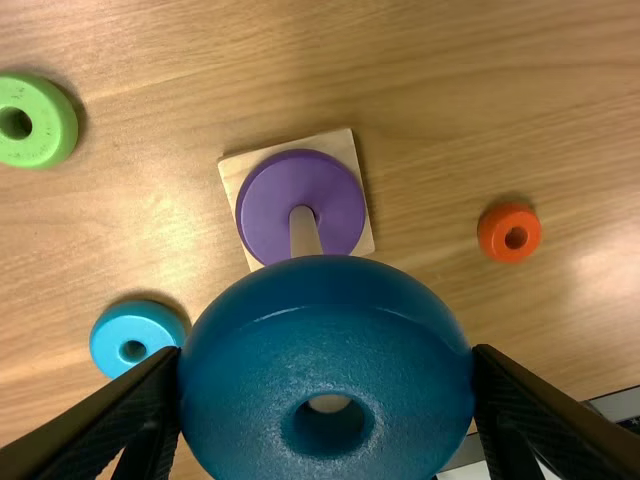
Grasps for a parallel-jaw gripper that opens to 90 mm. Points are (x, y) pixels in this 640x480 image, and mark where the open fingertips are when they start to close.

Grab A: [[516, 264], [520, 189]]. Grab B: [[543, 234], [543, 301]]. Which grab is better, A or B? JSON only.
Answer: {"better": "A", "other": "misses"}

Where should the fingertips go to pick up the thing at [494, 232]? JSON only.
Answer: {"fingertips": [[480, 266], [529, 191]]}

